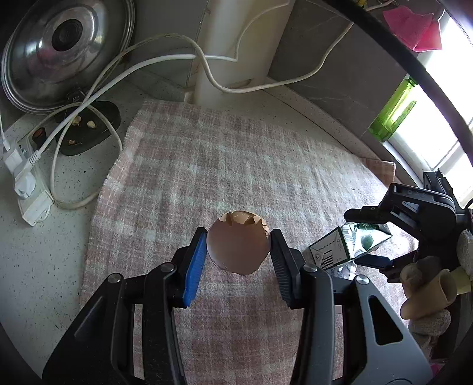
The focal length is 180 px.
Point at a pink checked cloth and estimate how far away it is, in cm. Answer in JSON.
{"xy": [224, 160], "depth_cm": 25.8}
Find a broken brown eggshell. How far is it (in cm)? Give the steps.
Pixel: (239, 241)
Edge pixels: (207, 234), (270, 249)
Size in pixels = √((270 - 207)² + (249 - 234)²) = 65 px
Real size ≈ 4.1 cm
Distance from the camera = focal length × real size / size in pixels = 180 × 4.1 / 65 = 11.4 cm
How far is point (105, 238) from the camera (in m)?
0.148
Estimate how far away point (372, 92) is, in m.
0.326
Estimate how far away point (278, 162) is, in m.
0.296
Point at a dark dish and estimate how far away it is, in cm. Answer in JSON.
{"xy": [88, 127], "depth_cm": 21.3}
